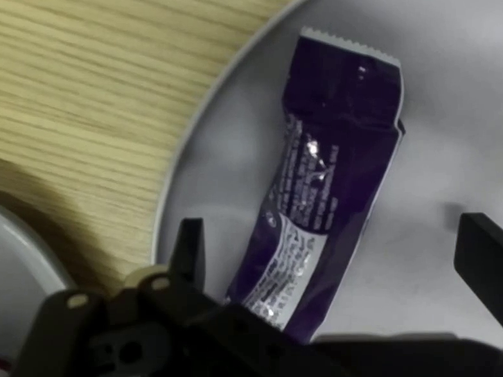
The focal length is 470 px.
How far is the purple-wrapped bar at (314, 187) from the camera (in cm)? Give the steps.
Physical size ≈ 3.3 cm
Edge pixels: (275, 176), (372, 204)
Apparent size = √((372 − 275)² + (204 − 176)²) = 101 px
Depth = focal length × physical size / apparent size = 470 × 3.3 / 101 = 15.4 cm
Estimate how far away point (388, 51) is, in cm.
15.5
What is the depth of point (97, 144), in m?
0.18
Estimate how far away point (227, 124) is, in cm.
16.4
